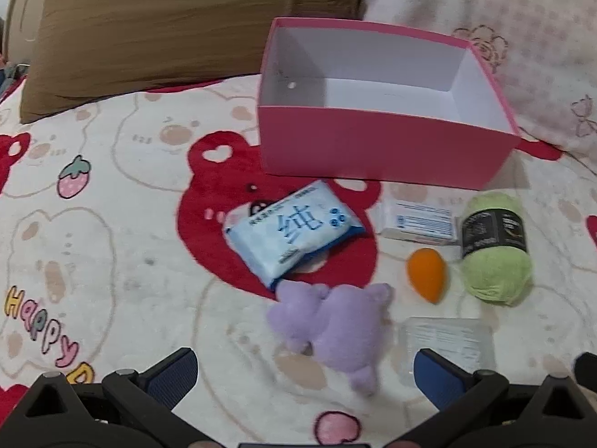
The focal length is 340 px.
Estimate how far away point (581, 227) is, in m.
0.365
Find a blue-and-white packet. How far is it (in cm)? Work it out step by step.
Position in the image: (310, 220)
Opposite edges: (245, 262), (341, 202)
Apparent size = √((341 − 245)² + (262 − 202)²) = 113 px
True size ≈ 11.8 cm
Depth = focal length × true size ÷ apparent size = 340 × 11.8 ÷ 113 = 35.5 cm
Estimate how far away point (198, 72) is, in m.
0.437
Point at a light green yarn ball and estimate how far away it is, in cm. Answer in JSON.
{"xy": [496, 273], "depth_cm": 28.7}
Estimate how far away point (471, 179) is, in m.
0.368
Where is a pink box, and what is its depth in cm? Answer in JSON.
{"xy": [357, 99], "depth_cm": 44.1}
